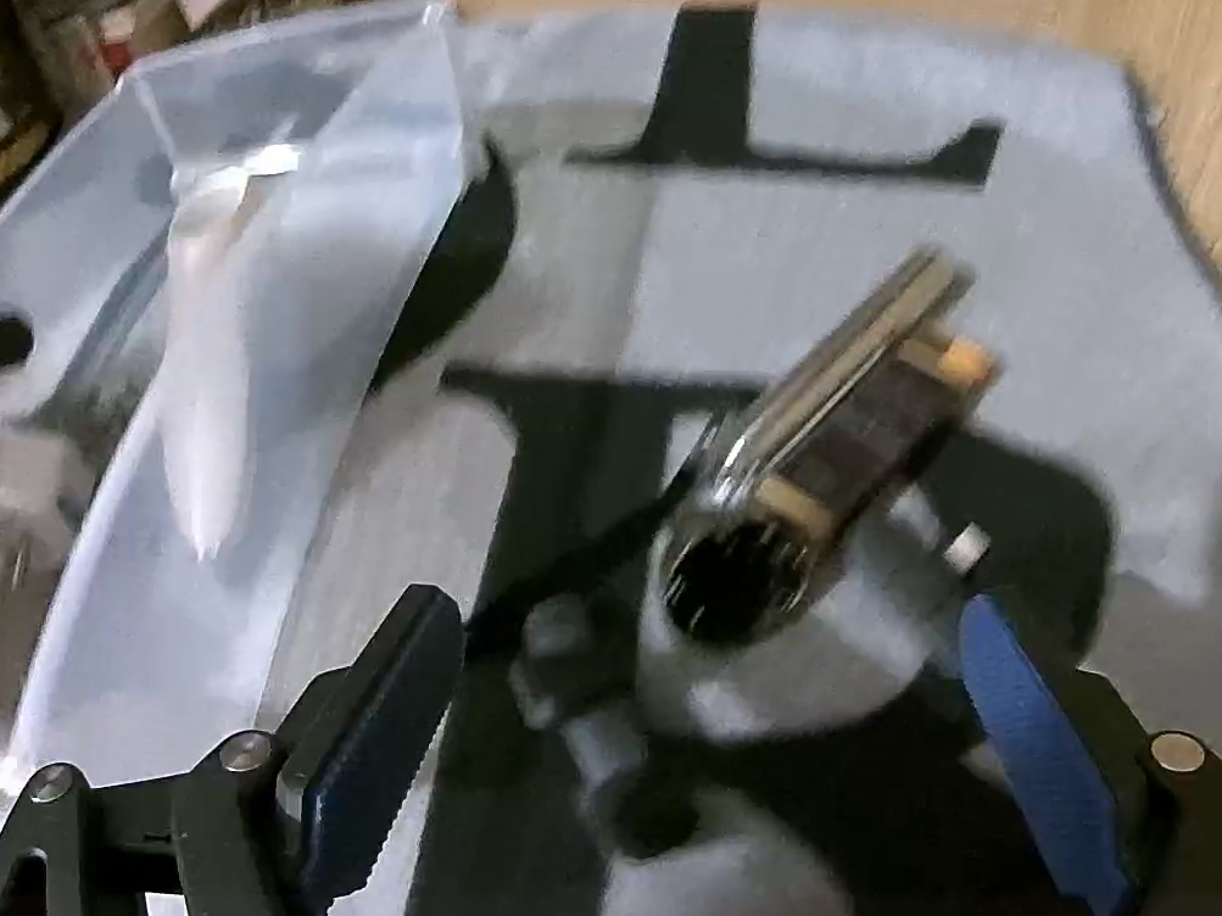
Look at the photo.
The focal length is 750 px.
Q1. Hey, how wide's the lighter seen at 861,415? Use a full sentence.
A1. A gripper closing on the lighter seen at 861,415 needs an opening of about 1.6 inches.

